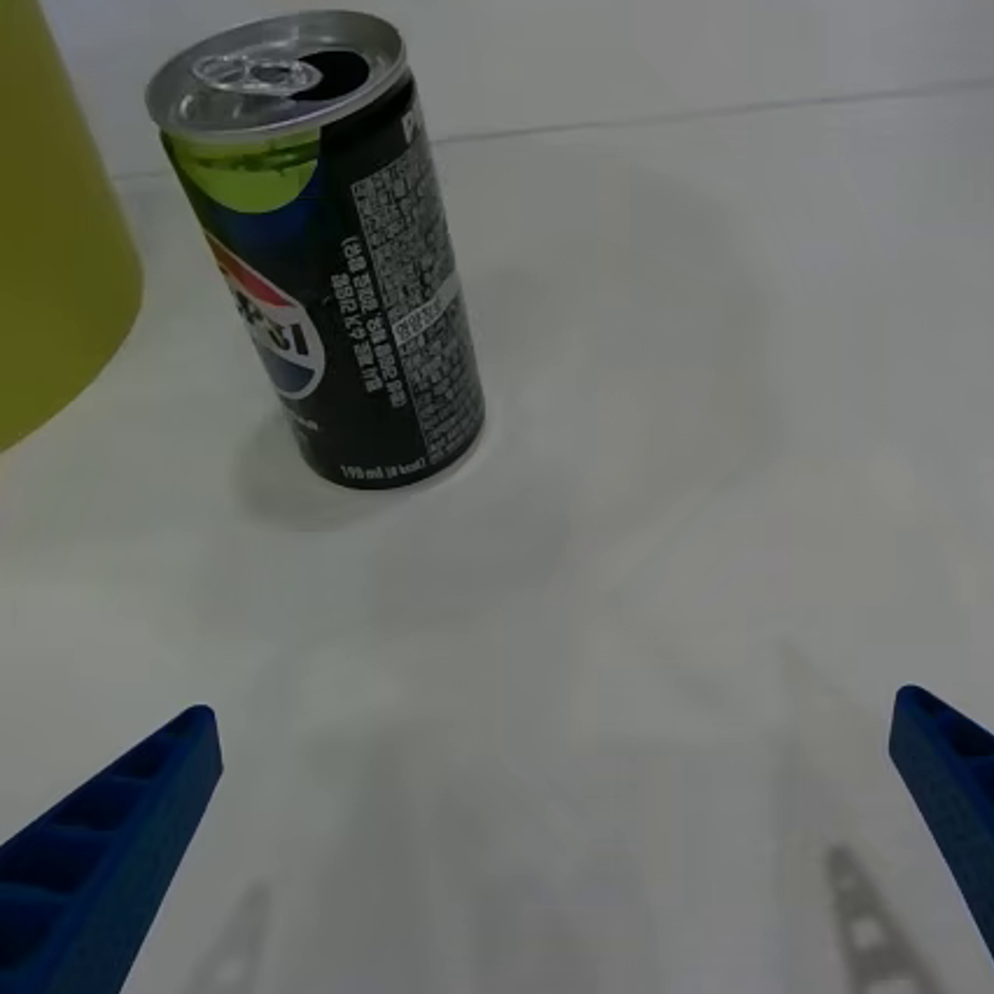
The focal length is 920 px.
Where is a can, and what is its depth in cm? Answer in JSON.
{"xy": [330, 257], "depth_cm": 18.5}
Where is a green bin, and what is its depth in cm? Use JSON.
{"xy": [47, 225], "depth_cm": 25.6}
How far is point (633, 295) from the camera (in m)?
0.284
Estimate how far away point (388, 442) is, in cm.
22.4
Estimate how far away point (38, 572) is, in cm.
23.3
